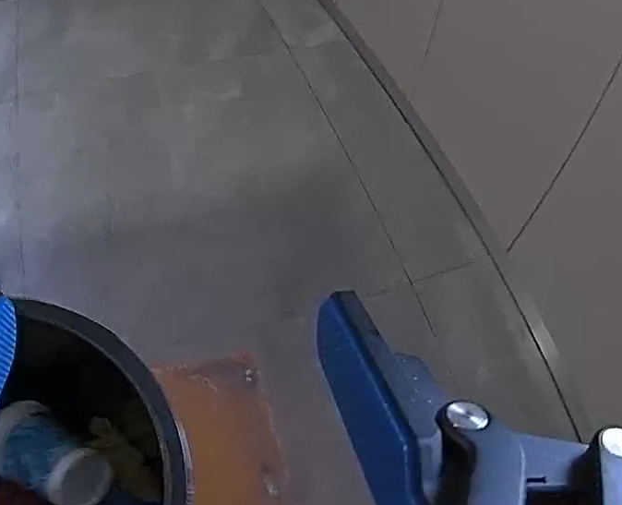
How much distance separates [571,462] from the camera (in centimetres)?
8.2

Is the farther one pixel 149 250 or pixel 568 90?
pixel 149 250

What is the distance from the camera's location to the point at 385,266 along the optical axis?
118.2 cm

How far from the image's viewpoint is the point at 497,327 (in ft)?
3.75

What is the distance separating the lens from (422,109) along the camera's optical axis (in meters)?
1.29

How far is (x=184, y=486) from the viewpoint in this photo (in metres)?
0.30

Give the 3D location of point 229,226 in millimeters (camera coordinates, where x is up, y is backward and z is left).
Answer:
(54, -1186, 171)

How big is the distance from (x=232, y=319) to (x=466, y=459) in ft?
3.34

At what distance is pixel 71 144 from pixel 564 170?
106.9 cm

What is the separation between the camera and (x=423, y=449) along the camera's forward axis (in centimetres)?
7.9

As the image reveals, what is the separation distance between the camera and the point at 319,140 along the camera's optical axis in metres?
1.35

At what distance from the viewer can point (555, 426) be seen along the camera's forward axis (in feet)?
3.42

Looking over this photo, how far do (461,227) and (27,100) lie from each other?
1.13 m

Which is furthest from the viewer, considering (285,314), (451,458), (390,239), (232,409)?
(390,239)

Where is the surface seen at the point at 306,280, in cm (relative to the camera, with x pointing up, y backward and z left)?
(-5.5, -114.3, 0.7)

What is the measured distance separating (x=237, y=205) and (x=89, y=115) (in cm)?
45.9

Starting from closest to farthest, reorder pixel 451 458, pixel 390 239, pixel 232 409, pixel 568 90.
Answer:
pixel 451 458 < pixel 232 409 < pixel 568 90 < pixel 390 239

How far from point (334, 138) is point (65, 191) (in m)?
0.64

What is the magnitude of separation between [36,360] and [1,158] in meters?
1.03

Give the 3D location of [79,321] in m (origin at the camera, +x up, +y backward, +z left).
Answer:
(-0.047, -0.336, 0.142)

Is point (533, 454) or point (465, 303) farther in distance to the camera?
point (465, 303)

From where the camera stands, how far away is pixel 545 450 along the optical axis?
0.08 m

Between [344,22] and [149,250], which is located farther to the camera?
[344,22]
